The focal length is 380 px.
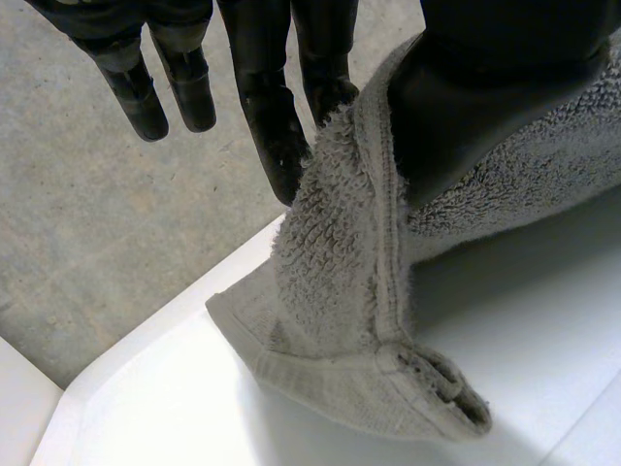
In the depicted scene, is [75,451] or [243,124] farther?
[243,124]

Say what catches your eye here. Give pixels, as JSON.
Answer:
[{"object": "towel", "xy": [340, 321]}]

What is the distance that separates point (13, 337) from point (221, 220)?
0.334m

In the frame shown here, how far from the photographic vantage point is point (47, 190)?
525mm

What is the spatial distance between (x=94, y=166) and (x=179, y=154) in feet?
0.387

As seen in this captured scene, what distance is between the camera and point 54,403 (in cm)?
50.5

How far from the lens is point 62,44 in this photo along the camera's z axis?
1.676 ft

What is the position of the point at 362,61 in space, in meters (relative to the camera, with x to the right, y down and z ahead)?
(0.091, -0.312, 0.677)

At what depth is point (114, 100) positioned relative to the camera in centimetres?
54.2

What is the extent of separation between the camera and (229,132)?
1.991 ft

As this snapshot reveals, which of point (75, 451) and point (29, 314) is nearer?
point (75, 451)

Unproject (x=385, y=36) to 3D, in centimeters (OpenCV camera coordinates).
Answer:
(13.5, -36.4, 68.8)

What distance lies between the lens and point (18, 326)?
53.3cm

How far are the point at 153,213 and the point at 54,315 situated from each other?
0.663ft

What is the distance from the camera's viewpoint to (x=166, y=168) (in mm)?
579

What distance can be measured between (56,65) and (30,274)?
0.952 feet

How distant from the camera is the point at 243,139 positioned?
616 millimetres

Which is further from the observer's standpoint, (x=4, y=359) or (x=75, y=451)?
(x=4, y=359)
